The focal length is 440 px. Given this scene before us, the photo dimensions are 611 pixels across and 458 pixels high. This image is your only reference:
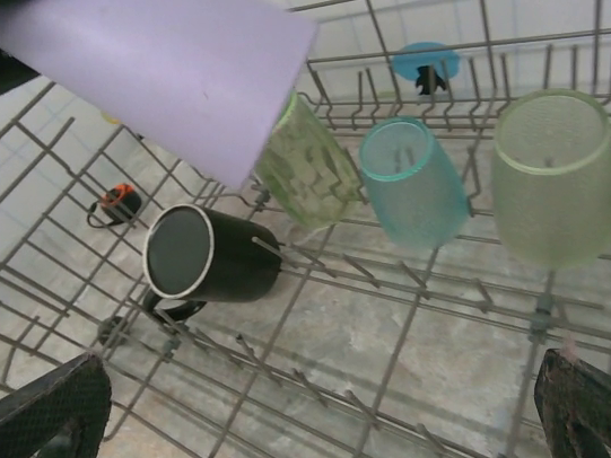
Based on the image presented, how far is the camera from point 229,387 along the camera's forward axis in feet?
1.355

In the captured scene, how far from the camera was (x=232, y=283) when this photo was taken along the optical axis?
1.226 ft

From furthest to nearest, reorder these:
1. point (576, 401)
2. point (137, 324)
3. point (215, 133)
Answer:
point (137, 324)
point (215, 133)
point (576, 401)

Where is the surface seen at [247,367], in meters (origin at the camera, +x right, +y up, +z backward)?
(-0.048, -0.116, -0.376)

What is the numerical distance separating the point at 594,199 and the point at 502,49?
1.062ft

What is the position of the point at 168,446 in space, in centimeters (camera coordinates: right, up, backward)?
(-12.3, -19.6, -40.3)

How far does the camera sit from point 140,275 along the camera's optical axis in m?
0.531

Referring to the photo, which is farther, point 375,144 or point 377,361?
point 377,361

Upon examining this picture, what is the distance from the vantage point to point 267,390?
0.396 meters

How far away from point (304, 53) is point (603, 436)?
0.510ft

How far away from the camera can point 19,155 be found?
719mm

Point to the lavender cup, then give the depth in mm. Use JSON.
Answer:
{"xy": [139, 45], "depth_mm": 164}

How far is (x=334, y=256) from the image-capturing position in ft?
1.475

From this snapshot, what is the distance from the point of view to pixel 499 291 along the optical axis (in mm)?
358

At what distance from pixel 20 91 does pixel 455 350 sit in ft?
2.469

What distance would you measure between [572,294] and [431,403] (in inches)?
5.30

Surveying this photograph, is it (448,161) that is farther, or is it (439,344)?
(439,344)

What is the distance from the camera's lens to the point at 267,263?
40.8cm
